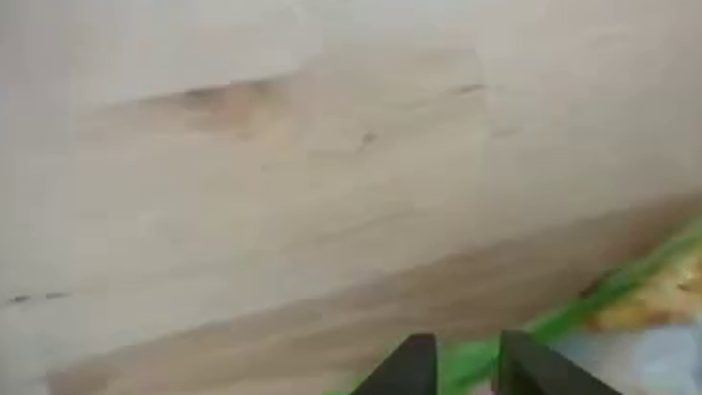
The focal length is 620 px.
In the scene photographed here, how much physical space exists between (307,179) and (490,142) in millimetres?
45

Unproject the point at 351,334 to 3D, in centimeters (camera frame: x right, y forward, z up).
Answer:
(0.0, 15.9, -3.5)

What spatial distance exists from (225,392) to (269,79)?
0.262 ft

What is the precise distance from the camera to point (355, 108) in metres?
0.150

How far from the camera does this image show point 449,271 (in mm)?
156

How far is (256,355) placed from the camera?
0.525 feet

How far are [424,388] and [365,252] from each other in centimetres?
7.8

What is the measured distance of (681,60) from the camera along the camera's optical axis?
148 millimetres

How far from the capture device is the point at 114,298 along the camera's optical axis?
15.8 centimetres

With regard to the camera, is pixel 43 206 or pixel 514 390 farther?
pixel 43 206

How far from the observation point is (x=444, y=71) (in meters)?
0.149

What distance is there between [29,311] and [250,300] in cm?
5.3

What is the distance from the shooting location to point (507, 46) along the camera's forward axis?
0.148 m

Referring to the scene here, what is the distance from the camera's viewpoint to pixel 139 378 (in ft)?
0.529

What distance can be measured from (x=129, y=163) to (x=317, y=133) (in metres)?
0.044

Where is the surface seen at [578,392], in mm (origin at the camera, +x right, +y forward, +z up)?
(29, 75, -25)

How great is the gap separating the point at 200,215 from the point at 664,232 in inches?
4.64

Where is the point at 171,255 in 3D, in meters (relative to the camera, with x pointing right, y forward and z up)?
(-0.043, 0.156, -0.015)

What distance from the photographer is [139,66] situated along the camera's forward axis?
0.149m

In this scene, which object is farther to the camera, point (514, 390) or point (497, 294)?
point (497, 294)
